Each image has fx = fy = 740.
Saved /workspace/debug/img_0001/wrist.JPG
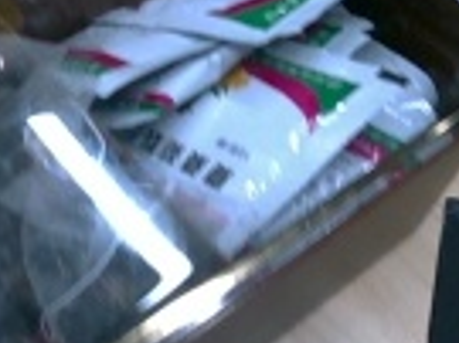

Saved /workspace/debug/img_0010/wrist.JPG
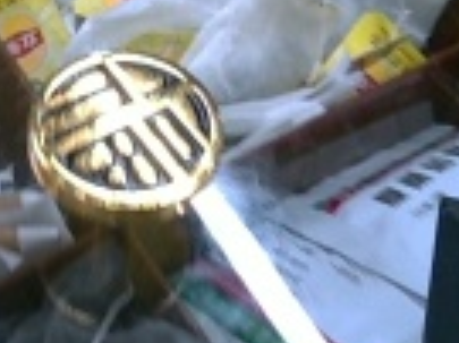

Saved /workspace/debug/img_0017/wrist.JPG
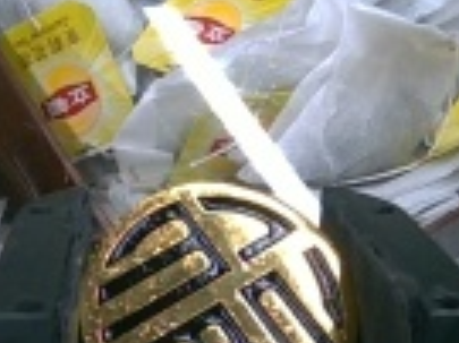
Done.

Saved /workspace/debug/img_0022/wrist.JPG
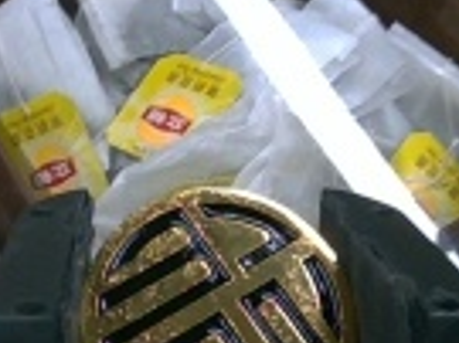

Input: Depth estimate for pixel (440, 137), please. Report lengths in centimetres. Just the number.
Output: 21.0
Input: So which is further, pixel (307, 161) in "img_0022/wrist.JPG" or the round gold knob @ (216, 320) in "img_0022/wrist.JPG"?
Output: pixel (307, 161) in "img_0022/wrist.JPG"
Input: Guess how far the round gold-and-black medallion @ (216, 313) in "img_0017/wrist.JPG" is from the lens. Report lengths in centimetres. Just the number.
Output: 8.9
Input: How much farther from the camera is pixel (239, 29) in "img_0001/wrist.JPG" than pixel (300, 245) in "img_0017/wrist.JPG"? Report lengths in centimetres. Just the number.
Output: 12.5
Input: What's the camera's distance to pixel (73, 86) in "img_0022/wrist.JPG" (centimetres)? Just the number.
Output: 19.0
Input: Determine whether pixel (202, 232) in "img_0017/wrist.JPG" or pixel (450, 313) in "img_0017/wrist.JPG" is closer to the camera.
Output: pixel (450, 313) in "img_0017/wrist.JPG"
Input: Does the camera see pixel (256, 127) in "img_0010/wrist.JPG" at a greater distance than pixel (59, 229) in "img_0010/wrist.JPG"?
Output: Yes
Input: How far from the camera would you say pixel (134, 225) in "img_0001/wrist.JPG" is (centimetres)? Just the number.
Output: 16.4
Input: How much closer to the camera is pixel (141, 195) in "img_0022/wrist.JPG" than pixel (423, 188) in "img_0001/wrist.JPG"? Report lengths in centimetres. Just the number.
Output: 3.8
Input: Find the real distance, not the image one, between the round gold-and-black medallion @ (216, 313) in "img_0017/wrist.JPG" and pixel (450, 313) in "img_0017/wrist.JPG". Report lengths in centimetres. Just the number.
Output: 2.8
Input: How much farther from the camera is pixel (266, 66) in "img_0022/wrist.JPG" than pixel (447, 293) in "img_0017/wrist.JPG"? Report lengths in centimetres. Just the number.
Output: 11.6
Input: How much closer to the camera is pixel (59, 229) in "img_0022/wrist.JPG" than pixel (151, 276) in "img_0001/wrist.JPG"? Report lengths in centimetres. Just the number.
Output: 6.6
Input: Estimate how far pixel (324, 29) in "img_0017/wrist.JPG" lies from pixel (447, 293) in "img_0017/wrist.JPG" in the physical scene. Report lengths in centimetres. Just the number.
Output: 8.4
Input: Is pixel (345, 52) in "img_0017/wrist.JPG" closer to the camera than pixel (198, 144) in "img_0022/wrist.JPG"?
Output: Yes
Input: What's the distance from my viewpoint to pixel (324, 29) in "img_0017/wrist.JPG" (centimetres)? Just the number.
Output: 15.1
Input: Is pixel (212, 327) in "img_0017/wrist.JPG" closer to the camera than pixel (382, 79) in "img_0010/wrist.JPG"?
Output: Yes
